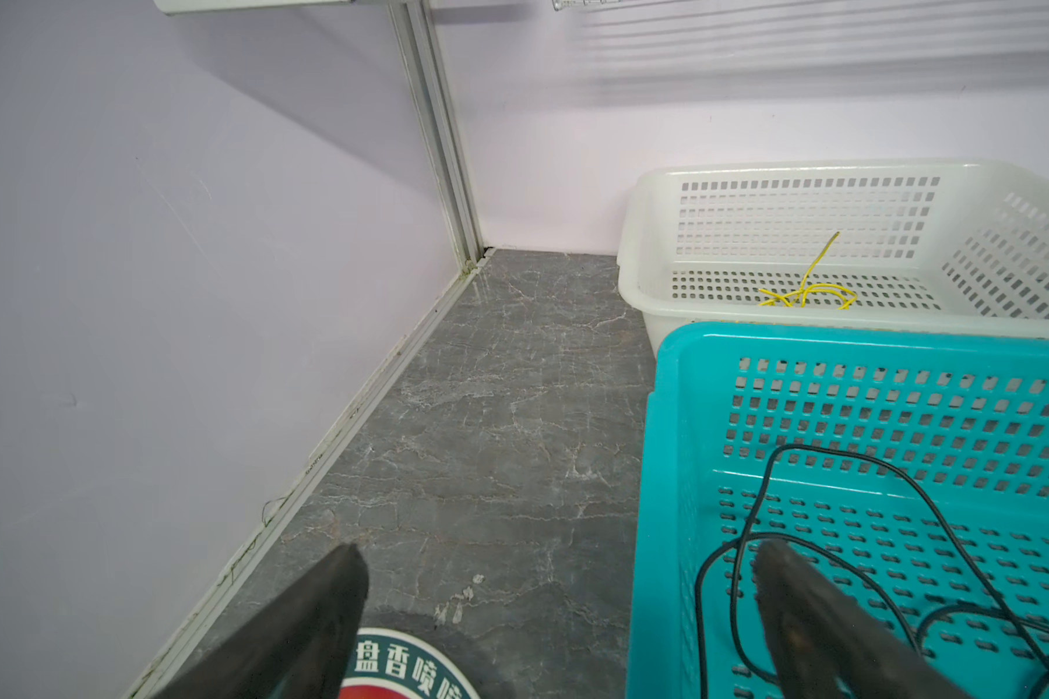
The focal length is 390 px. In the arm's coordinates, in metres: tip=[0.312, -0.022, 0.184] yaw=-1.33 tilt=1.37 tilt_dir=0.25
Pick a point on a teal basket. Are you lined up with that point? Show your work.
Teal basket: pixel (981, 413)
Spot straight below the gripper: below the picture
Offset right in the picture ~ 0.246 m
Offset up in the picture ~ 0.109 m
Picture right, in the arm's axes = (cos(yaw), sin(yaw)) = (cos(-1.33), sin(-1.33)) = (0.238, -0.971)
Picture up, in the arm's axes = (-sin(yaw), cos(yaw)) = (0.971, 0.238)
Move = offset right * picture right + offset up * picture up = 0.246 * (0.238, -0.971) + 0.109 * (0.971, 0.238) = (0.164, -0.213) m
Goal = tip + move = (0.312, -0.022) + (0.164, -0.213) = (0.476, -0.235) m
Distance to move = sqrt(0.164**2 + (-0.213)**2) = 0.269 m
Lined up (within 0.02 m)? 0.269 >= 0.02, so no
